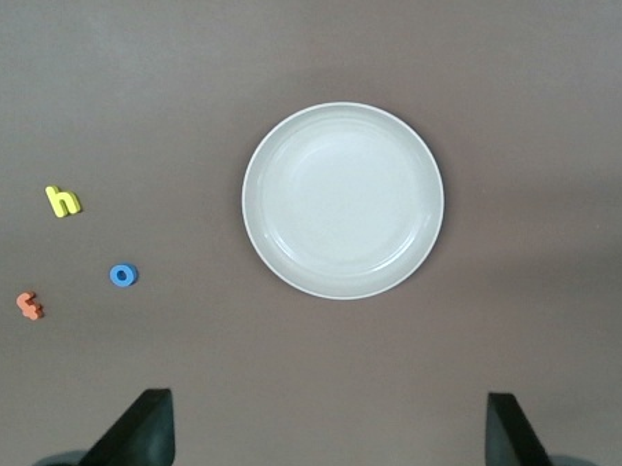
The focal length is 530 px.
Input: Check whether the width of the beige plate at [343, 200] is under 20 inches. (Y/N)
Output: Y
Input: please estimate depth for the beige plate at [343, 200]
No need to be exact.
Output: 21 inches
